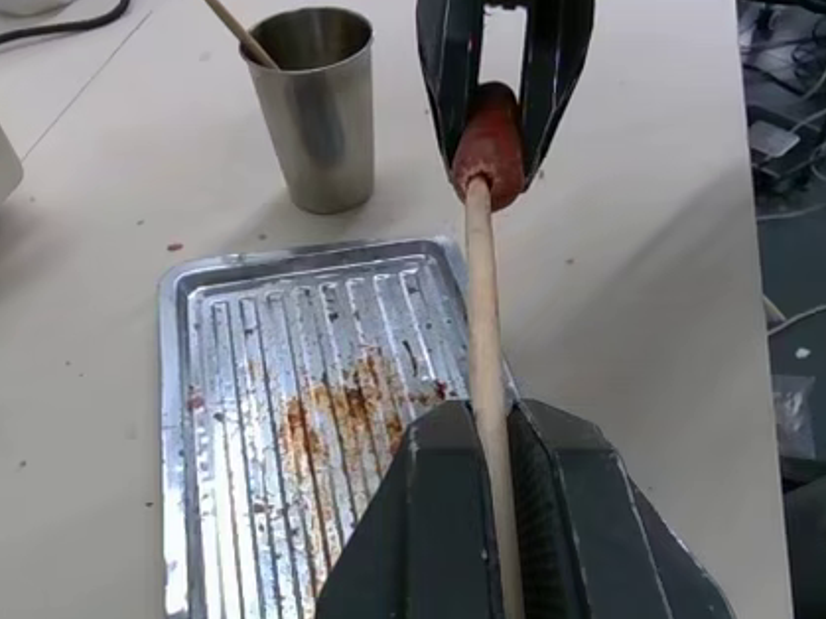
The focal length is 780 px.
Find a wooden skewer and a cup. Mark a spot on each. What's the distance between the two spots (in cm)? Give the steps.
Wooden skewer: at (485, 328), depth ≈ 10.8 cm
Cup: at (310, 107), depth ≈ 35.2 cm
Gap in the image plane ≈ 13.3 cm
Depth gap = 35.2 - 10.8 = 24.4 cm
Distance = √(gap in the image plane² + depth gap²) = √(13.3² + 24.4²) = 27.8 cm
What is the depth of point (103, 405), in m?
0.33
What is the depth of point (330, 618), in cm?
6.5
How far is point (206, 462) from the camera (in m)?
0.30
